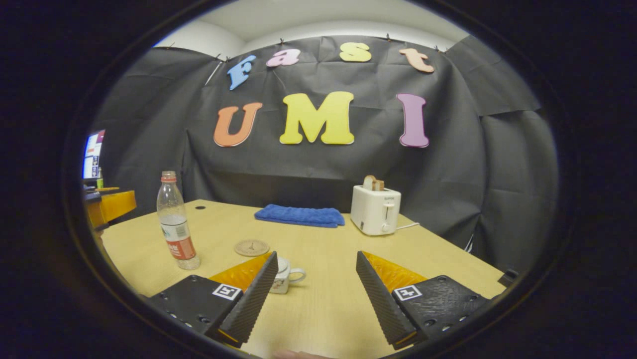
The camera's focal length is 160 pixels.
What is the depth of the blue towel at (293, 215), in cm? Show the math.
Actual size ≈ 37.6 cm
Edge pixels: (255, 213), (343, 218)
Size in pixels = √((343 − 255)² + (218 − 213)²) = 88 px
Distance = focal length × actual size ÷ size in pixels = 160 × 37.6 ÷ 88 = 68.4 cm
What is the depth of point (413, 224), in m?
0.623
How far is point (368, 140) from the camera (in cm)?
68.4
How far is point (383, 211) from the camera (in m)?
0.498
